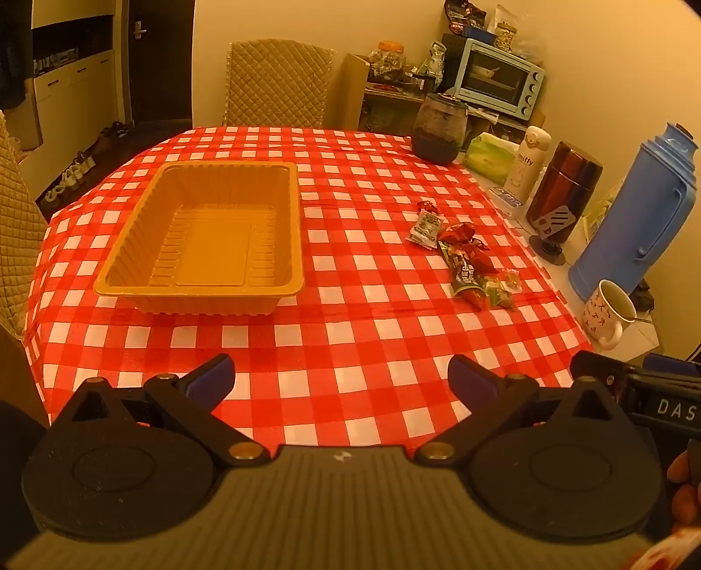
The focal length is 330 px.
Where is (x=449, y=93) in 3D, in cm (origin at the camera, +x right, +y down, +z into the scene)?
(48.6, -81.9, 124.1)

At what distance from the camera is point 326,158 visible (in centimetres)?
66.6

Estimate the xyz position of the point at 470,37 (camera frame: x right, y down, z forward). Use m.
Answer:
(0.554, -1.028, 1.041)

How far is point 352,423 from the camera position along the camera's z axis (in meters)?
0.279

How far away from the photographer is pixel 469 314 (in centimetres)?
40.0

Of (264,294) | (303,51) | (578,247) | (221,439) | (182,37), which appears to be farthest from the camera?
(182,37)

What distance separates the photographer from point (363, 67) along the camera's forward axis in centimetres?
107.0

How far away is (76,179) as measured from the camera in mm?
1745

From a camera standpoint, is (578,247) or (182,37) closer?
(578,247)

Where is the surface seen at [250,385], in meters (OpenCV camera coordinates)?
(-0.086, 0.103, 0.290)

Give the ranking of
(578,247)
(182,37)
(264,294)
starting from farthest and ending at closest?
(182,37) > (578,247) > (264,294)

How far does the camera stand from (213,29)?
1.104m

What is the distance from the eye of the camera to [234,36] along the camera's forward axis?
1148 millimetres

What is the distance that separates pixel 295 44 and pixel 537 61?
115.9 cm

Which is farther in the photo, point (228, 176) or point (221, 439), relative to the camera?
point (228, 176)

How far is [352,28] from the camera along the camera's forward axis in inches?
47.41

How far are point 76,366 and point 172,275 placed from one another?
16.9 centimetres

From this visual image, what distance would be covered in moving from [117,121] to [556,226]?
11.646 feet

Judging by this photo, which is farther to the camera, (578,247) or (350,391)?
(578,247)

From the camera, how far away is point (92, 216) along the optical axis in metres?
0.417

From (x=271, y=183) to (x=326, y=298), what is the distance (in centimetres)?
21.7

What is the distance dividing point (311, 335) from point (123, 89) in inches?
134.38

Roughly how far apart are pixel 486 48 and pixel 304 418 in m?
1.507
